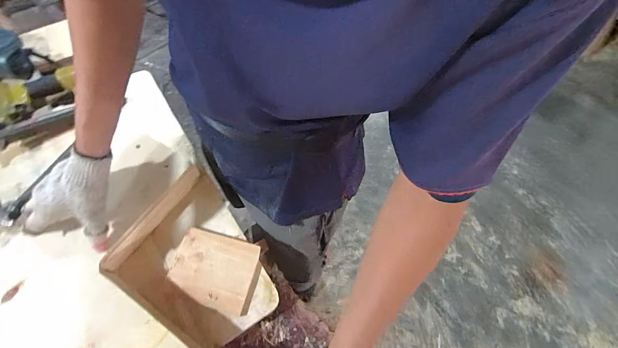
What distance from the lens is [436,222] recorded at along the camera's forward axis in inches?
12.93

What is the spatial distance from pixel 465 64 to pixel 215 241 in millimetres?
453

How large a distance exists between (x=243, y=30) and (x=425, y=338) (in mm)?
1247

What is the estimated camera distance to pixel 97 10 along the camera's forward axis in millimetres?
380

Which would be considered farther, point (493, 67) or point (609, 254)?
point (609, 254)

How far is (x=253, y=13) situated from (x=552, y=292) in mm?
1463

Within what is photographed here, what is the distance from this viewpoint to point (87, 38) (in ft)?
1.27

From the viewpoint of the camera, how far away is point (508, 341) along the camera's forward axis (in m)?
1.12

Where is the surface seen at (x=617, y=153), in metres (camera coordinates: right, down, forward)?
(1.498, -0.098, 1.521)

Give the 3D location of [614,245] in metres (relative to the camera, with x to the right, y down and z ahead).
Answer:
(1.212, 0.285, 1.244)

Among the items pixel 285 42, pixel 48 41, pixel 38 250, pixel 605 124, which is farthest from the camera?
pixel 605 124

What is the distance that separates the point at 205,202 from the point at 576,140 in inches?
73.18

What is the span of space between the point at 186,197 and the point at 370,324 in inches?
14.91

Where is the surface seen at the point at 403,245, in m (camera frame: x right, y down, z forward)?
(0.102, 0.078, 0.340)

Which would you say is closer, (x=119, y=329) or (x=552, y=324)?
(x=119, y=329)

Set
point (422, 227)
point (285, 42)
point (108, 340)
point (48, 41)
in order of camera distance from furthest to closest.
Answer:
point (48, 41)
point (108, 340)
point (422, 227)
point (285, 42)

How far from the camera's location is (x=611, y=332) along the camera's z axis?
1.11m

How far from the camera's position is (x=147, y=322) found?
42.8cm

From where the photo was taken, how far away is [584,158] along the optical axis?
1550mm

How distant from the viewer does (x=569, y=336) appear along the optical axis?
111.2cm

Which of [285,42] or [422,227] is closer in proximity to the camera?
[285,42]

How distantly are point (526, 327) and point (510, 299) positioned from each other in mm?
100

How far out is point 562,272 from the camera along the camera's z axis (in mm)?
1210
